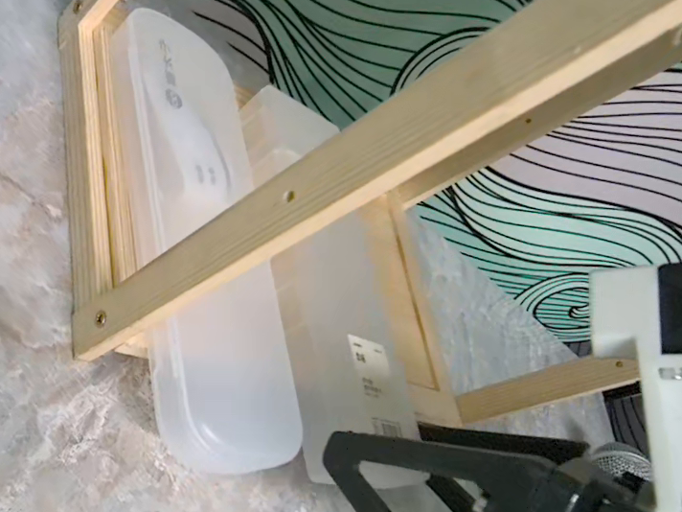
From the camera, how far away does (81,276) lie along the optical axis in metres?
0.262

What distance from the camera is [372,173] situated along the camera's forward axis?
0.189 m

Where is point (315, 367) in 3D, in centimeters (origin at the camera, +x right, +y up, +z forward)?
(-1.3, -5.0, 31.8)

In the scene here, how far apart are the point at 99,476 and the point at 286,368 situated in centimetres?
9.8

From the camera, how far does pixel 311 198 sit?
19.8 centimetres

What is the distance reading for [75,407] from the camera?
9.49 inches

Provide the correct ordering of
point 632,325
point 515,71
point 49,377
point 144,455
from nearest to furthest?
point 515,71 < point 49,377 < point 144,455 < point 632,325

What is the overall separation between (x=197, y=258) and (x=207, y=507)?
0.407ft

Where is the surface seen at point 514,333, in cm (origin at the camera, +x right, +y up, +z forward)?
(15.1, -7.3, 71.4)

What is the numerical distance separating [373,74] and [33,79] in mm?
312

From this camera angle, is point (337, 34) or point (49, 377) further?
point (337, 34)

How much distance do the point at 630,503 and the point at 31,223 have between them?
0.817ft

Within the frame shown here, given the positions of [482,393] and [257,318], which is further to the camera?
[482,393]

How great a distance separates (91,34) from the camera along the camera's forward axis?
31.3 centimetres

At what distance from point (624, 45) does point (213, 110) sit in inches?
8.04

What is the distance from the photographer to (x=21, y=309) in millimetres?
237

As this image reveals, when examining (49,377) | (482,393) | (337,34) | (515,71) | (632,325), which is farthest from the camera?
(337,34)

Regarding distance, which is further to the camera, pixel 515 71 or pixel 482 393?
pixel 482 393

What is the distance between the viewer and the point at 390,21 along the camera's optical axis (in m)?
0.528

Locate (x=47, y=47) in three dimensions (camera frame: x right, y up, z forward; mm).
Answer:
(-146, 102, 312)

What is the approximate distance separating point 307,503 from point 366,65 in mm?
329

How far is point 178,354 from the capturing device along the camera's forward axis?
0.805ft

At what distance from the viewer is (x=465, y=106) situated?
17.9 centimetres
